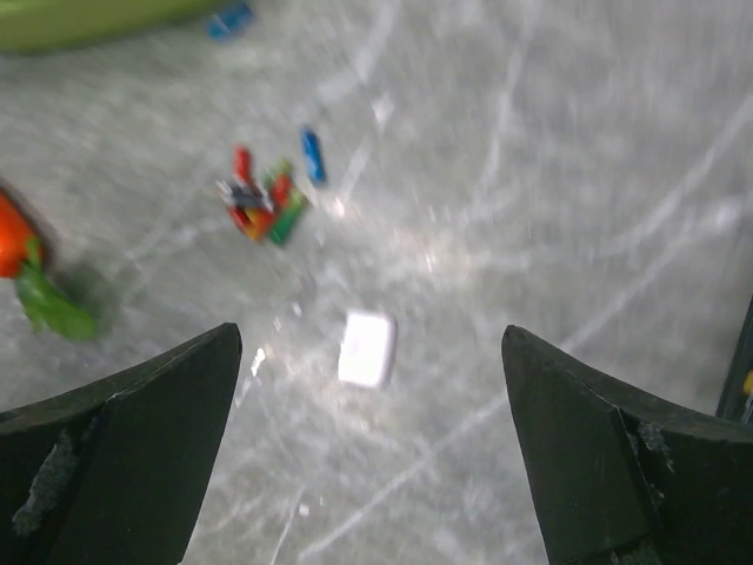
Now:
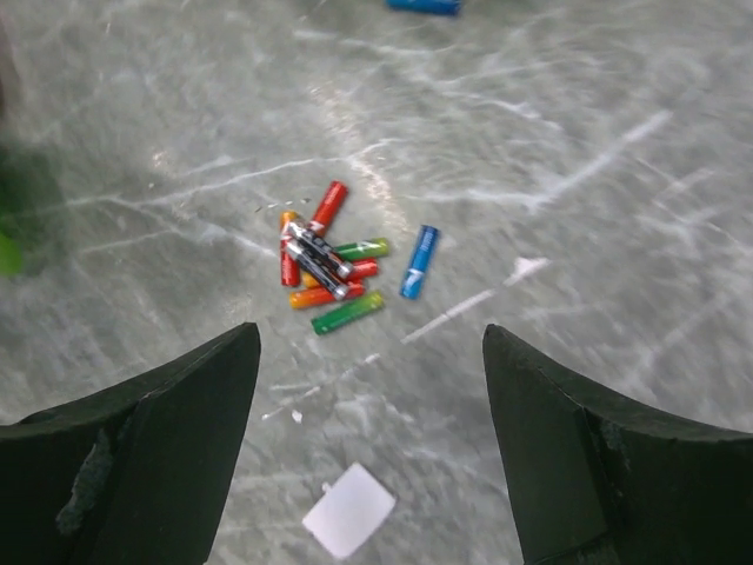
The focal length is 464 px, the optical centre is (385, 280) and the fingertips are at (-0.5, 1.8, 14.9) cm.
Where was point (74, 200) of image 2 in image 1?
[110, 273]
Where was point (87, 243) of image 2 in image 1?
[127, 292]
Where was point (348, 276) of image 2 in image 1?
[270, 192]
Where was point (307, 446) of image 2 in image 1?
[314, 321]
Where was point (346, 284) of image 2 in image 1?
[272, 199]
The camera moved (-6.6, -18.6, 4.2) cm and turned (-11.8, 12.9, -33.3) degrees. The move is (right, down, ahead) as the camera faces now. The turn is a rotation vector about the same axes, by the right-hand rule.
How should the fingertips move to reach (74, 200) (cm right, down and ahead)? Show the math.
Match in image 1: (110, 273)
Lens distortion: small
Without the rotation = (110, 273) rotated by (11.8, -12.9, 33.3) degrees = (20, -55)
Shift in y = -55 - 200 = -255 px
Pixels from centre = -55 - 280 = -335 px
Depth = (focal length * move down - pixels from centre * move ahead) / shift = (464 * (-18.6) - (-335) * 4.2) / (-255) = (-8630.4 - (-1407)) / (-255) = -7223.4 / (-255) = 28.3 cm
Right of the camera ≈ -19.2 cm
Down from the camera ≈ -4.9 cm
Offset = (right, down, depth) - fingertips = (-19.2, -4.9, 28.3) - (-0.5, 1.8, 14.9) = (-18.7, -6.7, 13.4) cm
Is that point where the fingertips would close? no
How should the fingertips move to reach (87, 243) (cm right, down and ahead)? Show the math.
Match in image 1: (127, 292)
Lens distortion: small
Without the rotation = (127, 292) rotated by (11.8, -12.9, 33.3) degrees = (31, -19)
Shift in y = -19 - 243 = -262 px
Pixels from centre = -19 - 280 = -299 px
Depth = (focal length * move down - pixels from centre * move ahead) / shift = (464 * (-18.6) - (-299) * 4.2) / (-262) = (-8630.4 - (-1255.8)) / (-262) = -7374.6 / (-262) = 28.1 cm
Right of the camera ≈ -18.2 cm
Down from the camera ≈ -2.3 cm
Offset = (right, down, depth) - fingertips = (-18.2, -2.3, 28.1) - (-0.5, 1.8, 14.9) = (-17.7, -4.1, 13.2) cm
Is that point where the fingertips would close? no
